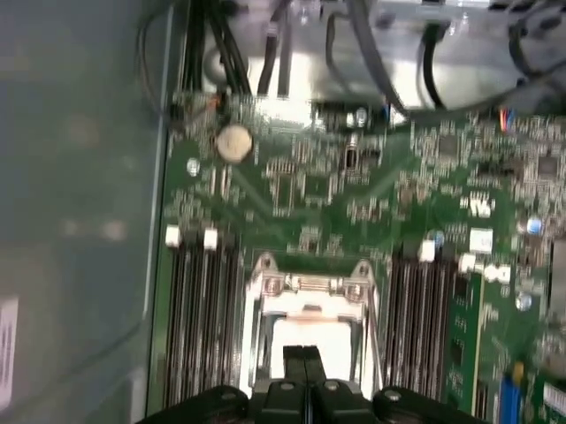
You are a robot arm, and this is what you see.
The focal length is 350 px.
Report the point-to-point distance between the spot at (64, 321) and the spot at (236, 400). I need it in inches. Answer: 2.7
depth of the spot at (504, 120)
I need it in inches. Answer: 7.2
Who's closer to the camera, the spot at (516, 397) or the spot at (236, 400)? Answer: spot at (236, 400)
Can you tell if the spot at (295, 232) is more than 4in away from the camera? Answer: Yes.
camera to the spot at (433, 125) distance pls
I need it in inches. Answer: 7.9
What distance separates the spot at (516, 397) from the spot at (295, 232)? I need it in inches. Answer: 5.9
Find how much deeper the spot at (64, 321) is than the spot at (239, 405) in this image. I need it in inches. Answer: 0.9
